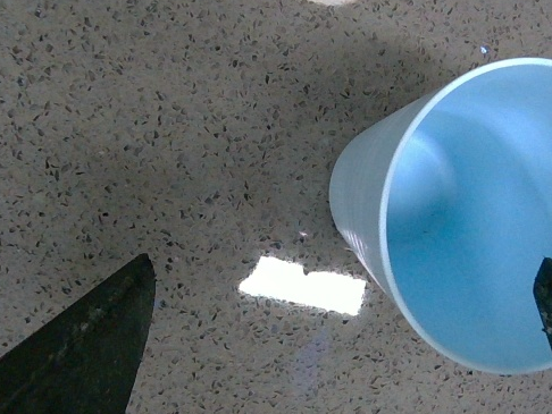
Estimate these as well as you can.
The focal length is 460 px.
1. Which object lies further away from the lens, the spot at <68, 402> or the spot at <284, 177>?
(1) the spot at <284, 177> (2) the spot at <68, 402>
1
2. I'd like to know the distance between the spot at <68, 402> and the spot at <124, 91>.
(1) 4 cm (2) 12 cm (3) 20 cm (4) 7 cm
2
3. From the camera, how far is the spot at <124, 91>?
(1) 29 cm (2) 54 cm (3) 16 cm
3
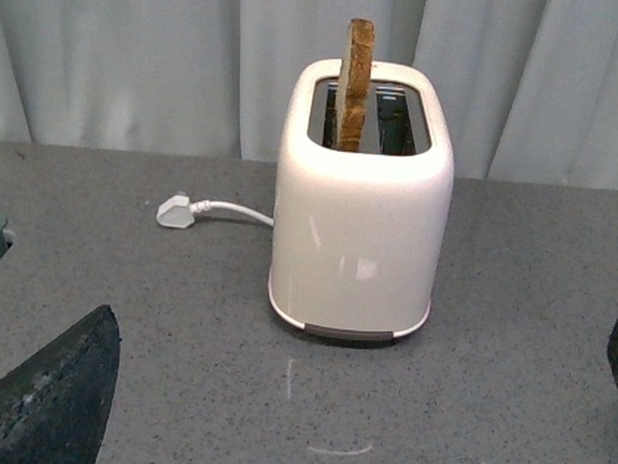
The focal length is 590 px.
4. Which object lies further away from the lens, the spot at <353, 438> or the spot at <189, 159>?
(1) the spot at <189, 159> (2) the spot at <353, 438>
1
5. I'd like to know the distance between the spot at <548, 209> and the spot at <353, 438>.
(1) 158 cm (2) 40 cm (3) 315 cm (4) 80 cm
2
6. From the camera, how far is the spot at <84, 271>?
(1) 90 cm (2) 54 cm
2
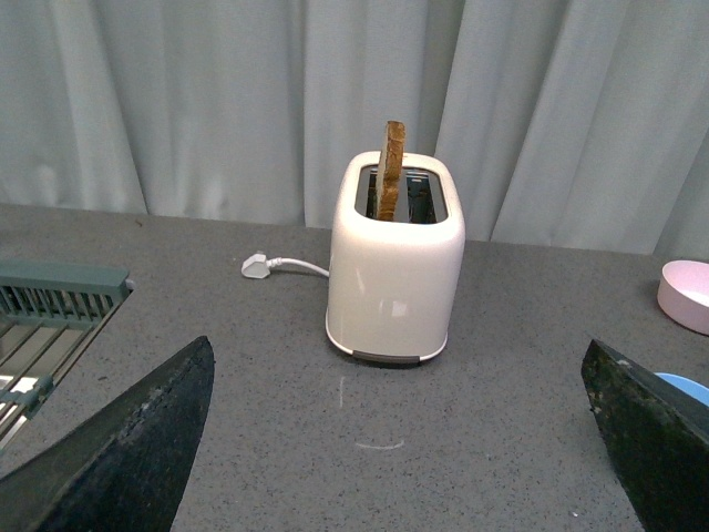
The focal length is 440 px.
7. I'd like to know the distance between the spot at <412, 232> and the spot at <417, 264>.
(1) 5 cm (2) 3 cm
2
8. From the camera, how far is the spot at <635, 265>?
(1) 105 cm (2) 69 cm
2
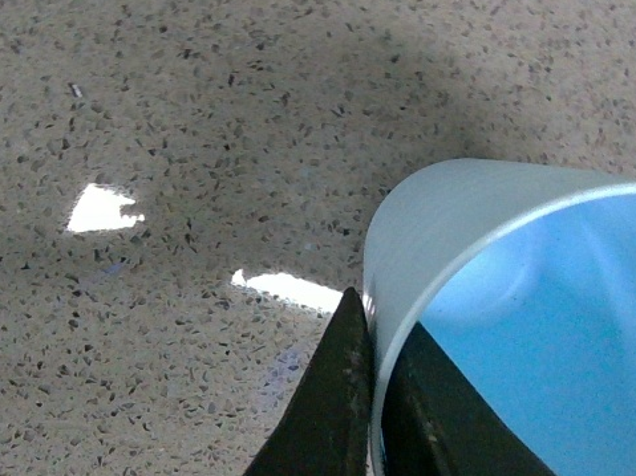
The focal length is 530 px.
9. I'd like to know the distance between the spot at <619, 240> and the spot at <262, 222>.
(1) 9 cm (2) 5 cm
1
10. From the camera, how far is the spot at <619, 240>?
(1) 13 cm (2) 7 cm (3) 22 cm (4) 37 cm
1
